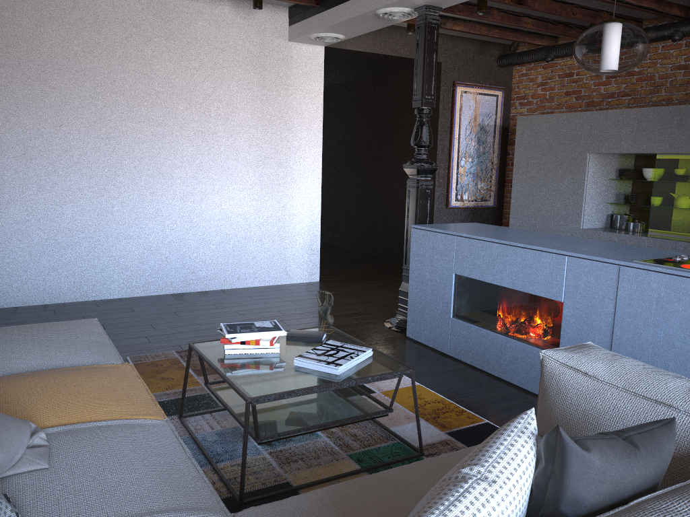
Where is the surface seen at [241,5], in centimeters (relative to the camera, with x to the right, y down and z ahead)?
(-96, -239, 553)

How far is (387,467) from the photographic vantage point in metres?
2.51

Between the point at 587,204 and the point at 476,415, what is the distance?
343 cm

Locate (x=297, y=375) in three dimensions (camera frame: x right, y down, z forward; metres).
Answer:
(-0.19, 0.46, 2.43)

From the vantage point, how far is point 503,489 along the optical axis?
1.08 meters

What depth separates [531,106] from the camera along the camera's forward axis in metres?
7.10

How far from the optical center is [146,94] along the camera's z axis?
17.2 ft

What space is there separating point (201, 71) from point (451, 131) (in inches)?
117

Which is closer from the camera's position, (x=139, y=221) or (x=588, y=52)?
(x=588, y=52)

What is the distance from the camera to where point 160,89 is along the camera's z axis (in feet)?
17.4

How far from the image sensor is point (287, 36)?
5.80 m

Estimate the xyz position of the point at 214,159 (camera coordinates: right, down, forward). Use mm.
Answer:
(-1230, -968, 5639)

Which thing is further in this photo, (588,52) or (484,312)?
(484,312)

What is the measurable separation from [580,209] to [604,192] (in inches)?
13.0

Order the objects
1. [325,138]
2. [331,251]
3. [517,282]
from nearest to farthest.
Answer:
[517,282] → [331,251] → [325,138]

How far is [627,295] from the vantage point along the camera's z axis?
283 centimetres

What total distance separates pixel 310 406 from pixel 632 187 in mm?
4776

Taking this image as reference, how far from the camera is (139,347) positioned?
401 centimetres

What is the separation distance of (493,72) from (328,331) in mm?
5214

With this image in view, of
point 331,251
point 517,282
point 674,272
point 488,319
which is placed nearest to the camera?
point 674,272

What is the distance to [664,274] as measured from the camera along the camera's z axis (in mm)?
2664

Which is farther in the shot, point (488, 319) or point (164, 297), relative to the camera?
point (164, 297)

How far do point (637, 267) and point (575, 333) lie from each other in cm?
51
